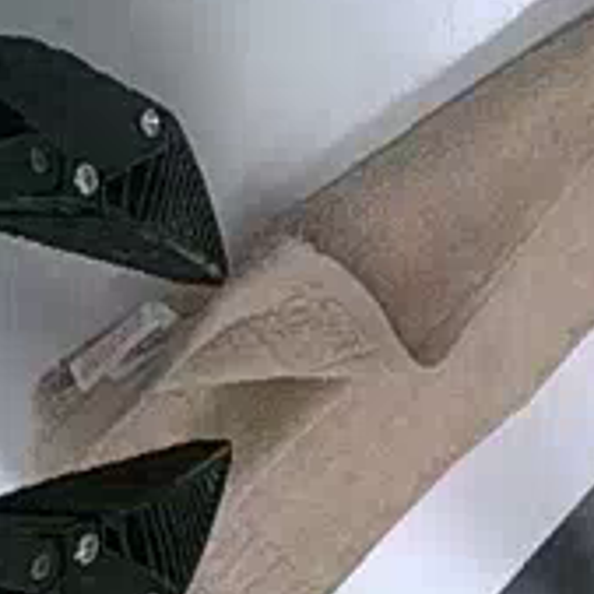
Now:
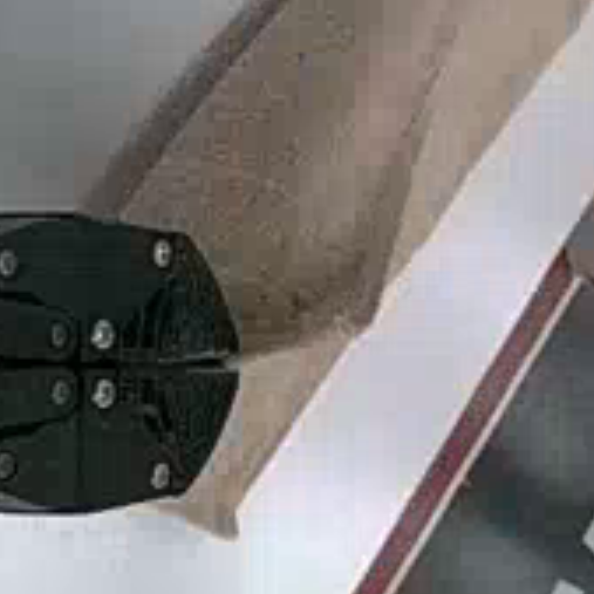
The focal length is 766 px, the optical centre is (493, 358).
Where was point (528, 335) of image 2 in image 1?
out of view
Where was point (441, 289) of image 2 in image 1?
[532, 448]
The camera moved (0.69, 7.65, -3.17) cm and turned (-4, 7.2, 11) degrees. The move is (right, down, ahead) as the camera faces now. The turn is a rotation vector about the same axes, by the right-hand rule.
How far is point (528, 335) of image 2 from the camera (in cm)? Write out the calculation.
In image 1: out of view, so can't triangulate
Estimated depth ~ 327.2 cm
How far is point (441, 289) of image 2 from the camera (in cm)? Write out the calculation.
In image 1: (532, 448)
Lens distortion: small
With the camera's turn undone = (532, 448) rotated by (4, -7.2, -11) degrees = (447, 395)
Disparity in y = 395 - 289 = 106 px
Pixels from centre = 395 - 358 = 37 px
Depth = (focal length * move down - pixels from centre * move ahead) / disparity = (766 * 7.65 - 37 * (-3.17)) / 106 = (5859.9 - (-117.29)) / 106 = 5977.19 / 106 = 56.4 cm
